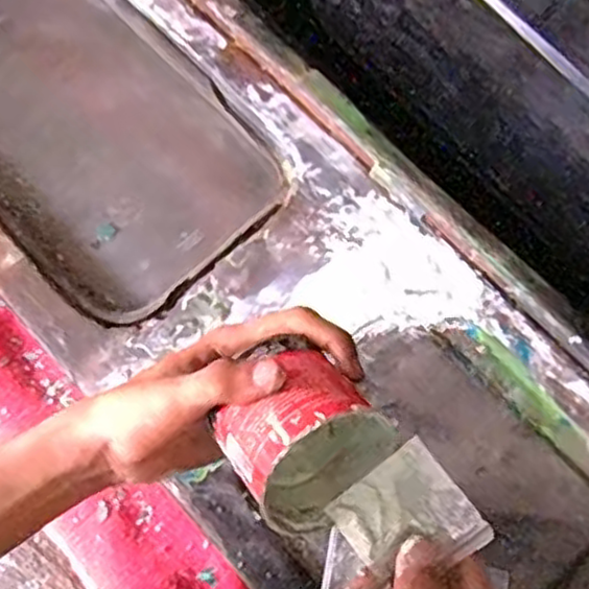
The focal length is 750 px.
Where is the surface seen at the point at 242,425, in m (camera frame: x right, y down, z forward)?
(-0.023, 0.059, 0.330)

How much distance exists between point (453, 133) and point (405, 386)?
250mm

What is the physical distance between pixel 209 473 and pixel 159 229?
0.258 m

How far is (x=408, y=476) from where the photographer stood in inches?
12.79

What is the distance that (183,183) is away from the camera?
2.552 ft

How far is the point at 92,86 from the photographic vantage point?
82.4 centimetres

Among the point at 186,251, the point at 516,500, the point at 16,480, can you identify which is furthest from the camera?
the point at 186,251

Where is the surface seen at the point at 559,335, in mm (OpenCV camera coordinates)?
(240, 41, 702)

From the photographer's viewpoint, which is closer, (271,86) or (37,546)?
(271,86)

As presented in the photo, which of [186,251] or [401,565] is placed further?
[186,251]

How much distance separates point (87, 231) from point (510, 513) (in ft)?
1.609

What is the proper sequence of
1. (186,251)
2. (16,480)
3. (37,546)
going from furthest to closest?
(37,546)
(186,251)
(16,480)

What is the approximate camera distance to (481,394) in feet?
2.295

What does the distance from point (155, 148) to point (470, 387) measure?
1.315 feet

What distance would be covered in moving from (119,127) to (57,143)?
0.067m

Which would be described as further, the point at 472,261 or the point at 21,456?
the point at 472,261

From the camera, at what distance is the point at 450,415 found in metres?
0.693

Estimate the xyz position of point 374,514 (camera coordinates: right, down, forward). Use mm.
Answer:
(35, 98, 324)

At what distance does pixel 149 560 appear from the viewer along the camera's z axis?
679mm

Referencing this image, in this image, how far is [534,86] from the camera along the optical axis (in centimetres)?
71.2

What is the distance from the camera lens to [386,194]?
0.755 metres

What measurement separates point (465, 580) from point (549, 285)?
0.441 metres

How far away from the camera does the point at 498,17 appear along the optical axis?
70.3 centimetres
